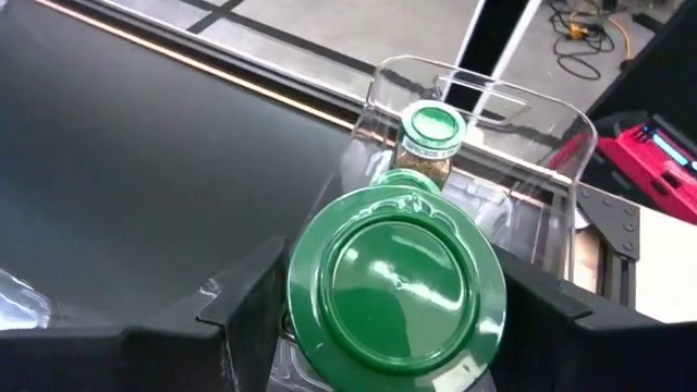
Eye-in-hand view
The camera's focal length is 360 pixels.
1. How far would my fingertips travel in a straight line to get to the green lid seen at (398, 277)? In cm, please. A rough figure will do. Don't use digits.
Three centimetres.
